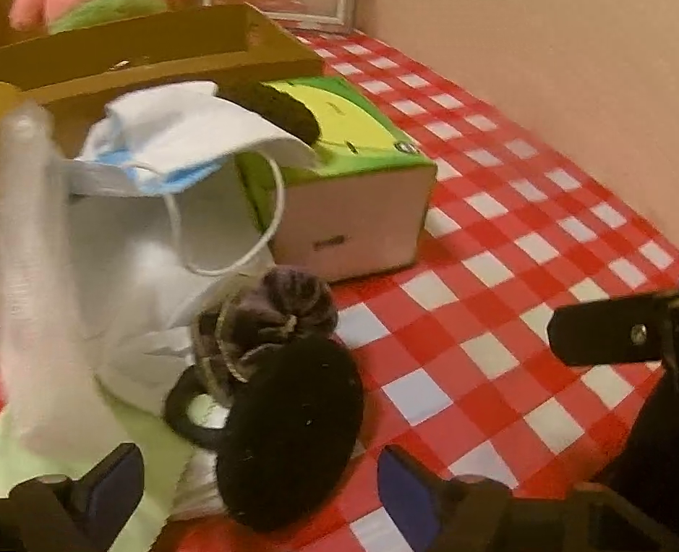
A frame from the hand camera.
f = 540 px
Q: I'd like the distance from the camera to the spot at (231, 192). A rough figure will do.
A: 237 mm
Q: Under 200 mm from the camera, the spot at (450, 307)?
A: No
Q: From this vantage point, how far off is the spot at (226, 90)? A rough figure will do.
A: 245 mm
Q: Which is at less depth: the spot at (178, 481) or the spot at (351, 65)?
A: The spot at (178, 481)
